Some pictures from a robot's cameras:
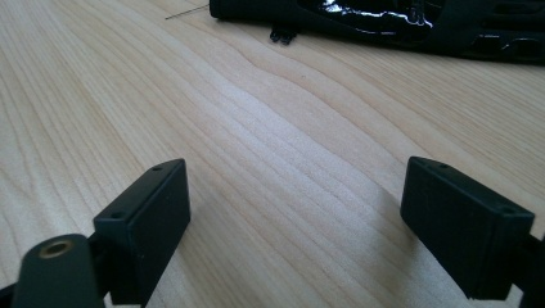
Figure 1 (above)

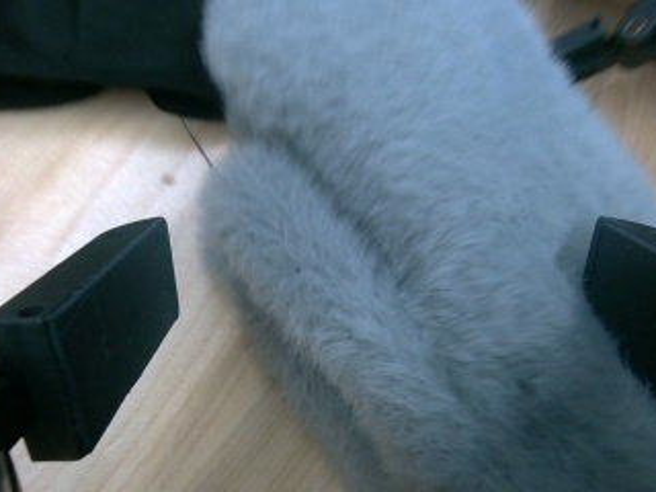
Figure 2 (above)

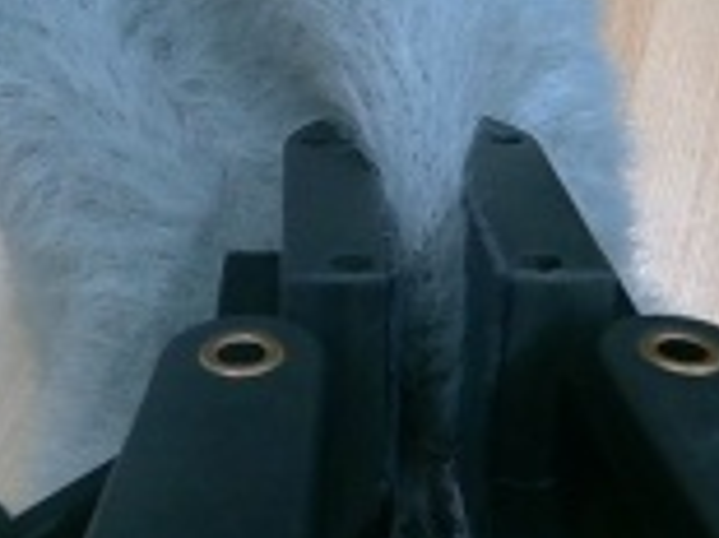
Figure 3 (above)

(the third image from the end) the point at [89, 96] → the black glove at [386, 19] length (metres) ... 0.145
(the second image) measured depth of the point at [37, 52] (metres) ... 0.137
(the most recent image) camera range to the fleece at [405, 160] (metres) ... 0.115
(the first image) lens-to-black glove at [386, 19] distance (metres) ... 0.136
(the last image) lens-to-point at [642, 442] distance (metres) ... 0.069
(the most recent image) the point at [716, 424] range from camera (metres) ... 0.070
